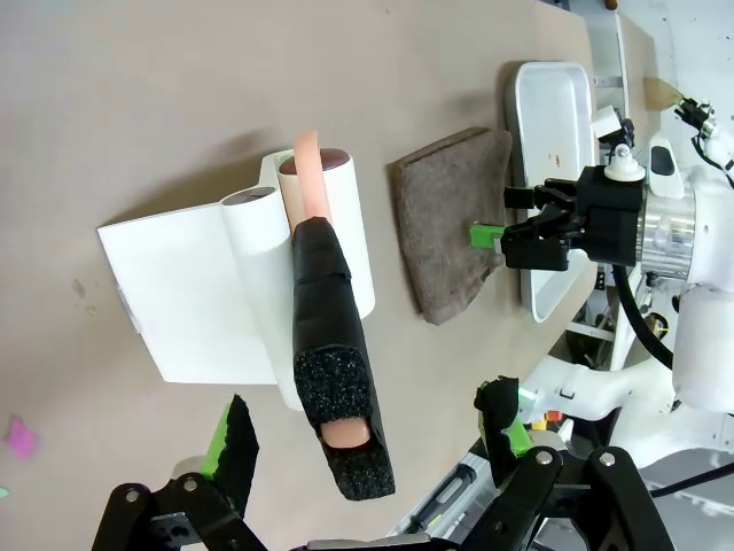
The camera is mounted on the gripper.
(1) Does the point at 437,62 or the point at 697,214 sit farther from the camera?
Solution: point at 437,62
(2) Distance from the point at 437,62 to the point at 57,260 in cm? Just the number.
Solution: 35.0
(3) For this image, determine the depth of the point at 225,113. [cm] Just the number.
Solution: 22.4
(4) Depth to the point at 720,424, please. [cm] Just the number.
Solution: 63.2
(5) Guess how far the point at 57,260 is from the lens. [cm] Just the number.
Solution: 17.3
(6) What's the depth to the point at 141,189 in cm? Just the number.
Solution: 20.0
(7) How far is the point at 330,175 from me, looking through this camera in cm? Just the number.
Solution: 21.0
